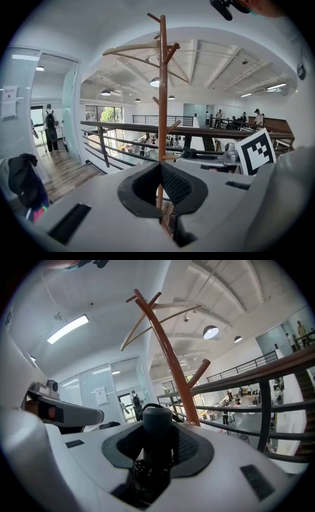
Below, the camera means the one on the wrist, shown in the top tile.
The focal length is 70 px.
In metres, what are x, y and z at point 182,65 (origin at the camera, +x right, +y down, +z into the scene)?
(1.165, -2.960, 3.034)

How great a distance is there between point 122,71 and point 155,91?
292.0 cm

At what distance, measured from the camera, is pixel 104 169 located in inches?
46.92

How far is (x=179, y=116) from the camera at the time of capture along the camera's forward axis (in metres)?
5.81

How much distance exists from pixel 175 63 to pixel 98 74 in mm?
4372

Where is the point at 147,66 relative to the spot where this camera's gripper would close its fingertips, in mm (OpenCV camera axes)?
(-569, -2903, 2949)

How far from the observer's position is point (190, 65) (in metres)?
2.94

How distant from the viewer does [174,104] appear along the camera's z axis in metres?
5.81

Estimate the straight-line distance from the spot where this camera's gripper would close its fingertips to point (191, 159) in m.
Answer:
0.07

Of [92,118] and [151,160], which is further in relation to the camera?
[92,118]

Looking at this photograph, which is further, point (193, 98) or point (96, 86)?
point (193, 98)

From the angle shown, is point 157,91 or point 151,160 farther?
point 157,91

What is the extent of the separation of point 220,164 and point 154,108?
6308 millimetres

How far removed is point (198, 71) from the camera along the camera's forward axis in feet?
10.70

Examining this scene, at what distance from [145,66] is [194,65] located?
96.30 inches

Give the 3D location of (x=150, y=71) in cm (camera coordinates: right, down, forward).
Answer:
(-40.5, -283.7, 347.6)

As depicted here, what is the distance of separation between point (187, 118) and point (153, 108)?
298.6cm

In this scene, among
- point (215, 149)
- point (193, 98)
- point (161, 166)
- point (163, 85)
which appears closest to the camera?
point (161, 166)

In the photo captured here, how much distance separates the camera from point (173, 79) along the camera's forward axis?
4.35 m

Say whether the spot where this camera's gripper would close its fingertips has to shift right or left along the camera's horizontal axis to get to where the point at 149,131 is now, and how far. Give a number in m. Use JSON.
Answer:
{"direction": "left", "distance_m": 0.099}

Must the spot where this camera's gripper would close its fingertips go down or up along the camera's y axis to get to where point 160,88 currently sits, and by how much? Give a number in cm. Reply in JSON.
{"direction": "up", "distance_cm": 19.0}

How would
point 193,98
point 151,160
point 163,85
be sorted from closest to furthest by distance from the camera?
point 163,85 → point 151,160 → point 193,98

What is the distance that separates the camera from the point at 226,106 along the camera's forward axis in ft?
14.95

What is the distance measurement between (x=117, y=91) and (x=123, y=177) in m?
5.26

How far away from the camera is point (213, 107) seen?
5097 mm

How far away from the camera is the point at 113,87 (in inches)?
161.02

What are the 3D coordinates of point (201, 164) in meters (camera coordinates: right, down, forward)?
(0.078, 0.073, 0.114)
